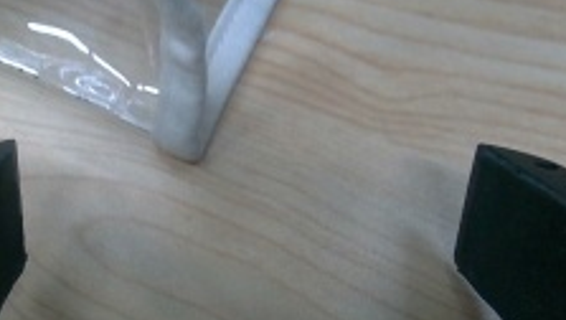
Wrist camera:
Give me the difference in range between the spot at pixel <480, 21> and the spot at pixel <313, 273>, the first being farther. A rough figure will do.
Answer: Approx. 38 mm.
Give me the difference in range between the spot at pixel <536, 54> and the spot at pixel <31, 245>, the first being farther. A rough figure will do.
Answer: Approx. 37 mm.
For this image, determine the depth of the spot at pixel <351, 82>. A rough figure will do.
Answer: Approx. 133 mm.
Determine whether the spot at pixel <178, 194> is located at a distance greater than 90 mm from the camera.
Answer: Yes.
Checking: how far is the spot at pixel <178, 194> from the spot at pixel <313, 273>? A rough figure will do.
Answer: Approx. 31 mm.
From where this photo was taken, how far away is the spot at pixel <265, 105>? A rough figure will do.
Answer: Approx. 127 mm.
